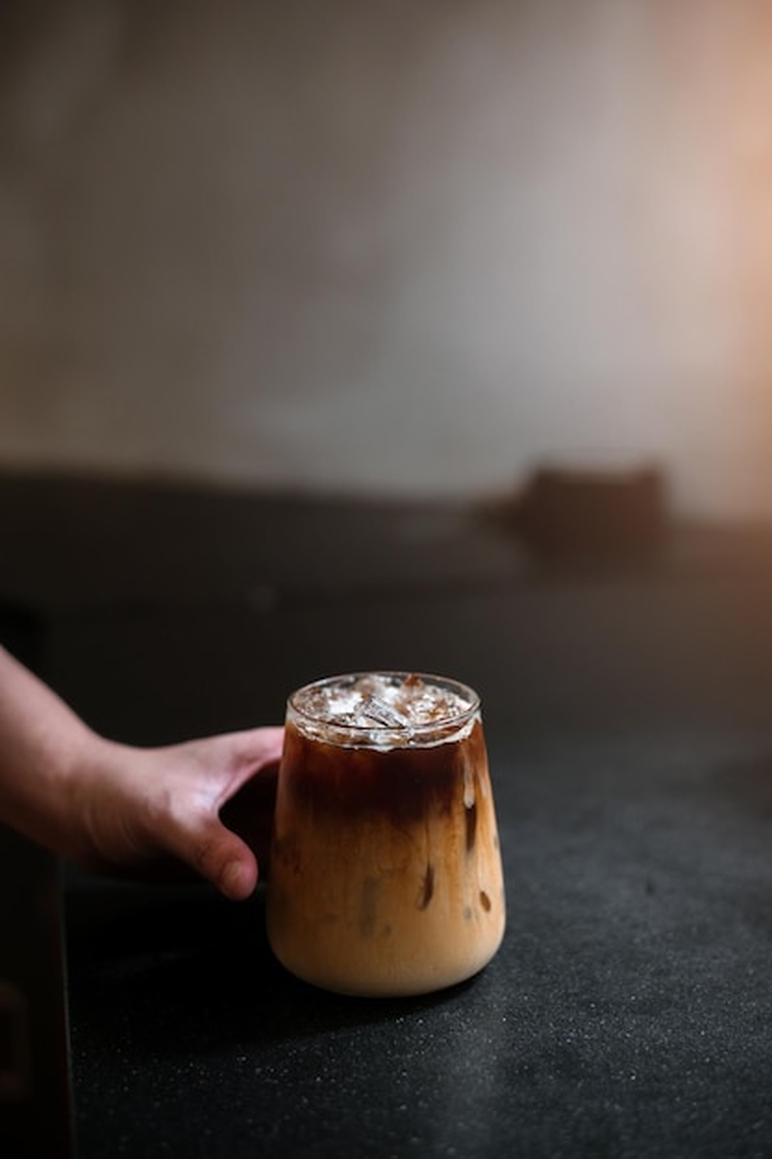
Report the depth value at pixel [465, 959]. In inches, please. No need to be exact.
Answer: Looks like 26 in.
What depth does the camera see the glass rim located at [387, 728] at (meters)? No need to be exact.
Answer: I'd say 0.64 m.
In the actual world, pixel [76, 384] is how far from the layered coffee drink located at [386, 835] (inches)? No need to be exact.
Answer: The distance is about 15 in.
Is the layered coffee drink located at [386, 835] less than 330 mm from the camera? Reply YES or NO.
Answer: NO
